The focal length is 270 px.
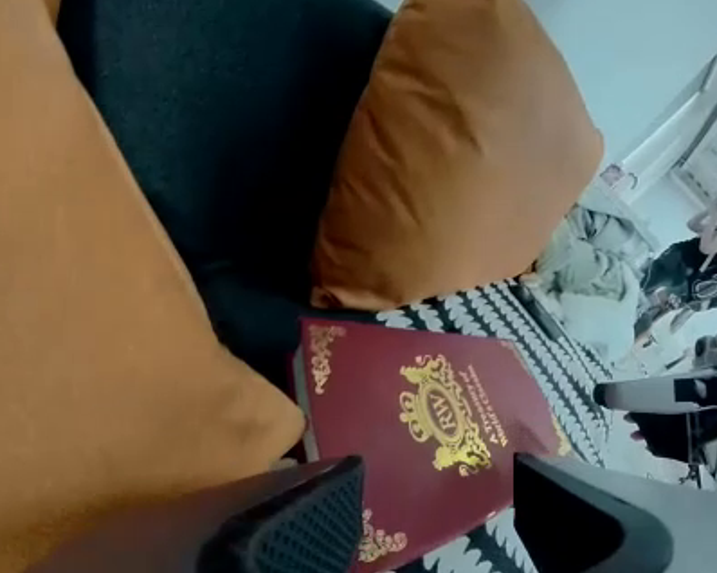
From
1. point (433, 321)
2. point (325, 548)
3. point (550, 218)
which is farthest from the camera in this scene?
point (550, 218)

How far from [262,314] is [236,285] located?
0.042m

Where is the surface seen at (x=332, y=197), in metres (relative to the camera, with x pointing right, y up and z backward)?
(-0.025, 0.080, -0.250)

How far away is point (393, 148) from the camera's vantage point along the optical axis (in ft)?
0.696

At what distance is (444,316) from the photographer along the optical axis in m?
0.372

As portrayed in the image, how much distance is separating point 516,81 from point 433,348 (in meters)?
0.247

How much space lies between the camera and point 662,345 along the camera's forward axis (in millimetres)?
2257

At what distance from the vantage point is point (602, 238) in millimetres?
539

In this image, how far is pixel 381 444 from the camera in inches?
6.07

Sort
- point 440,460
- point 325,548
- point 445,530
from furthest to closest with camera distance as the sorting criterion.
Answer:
1. point 440,460
2. point 445,530
3. point 325,548

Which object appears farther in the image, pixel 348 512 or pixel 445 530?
pixel 445 530

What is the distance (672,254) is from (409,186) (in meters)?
1.796

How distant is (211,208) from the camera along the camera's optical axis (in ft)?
0.813

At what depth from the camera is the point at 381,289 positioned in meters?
0.297

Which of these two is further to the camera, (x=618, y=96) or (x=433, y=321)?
(x=618, y=96)

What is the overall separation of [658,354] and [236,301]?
187.72 inches

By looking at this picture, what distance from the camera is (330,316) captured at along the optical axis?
0.296 m

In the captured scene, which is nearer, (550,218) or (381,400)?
(381,400)

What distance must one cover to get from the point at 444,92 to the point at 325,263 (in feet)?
0.596

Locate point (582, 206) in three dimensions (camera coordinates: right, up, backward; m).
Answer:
(0.557, 0.234, -0.542)

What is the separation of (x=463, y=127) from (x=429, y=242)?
114 millimetres

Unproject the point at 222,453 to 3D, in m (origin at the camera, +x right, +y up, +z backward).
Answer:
(-0.056, -0.061, -0.094)

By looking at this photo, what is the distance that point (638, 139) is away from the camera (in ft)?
2.919
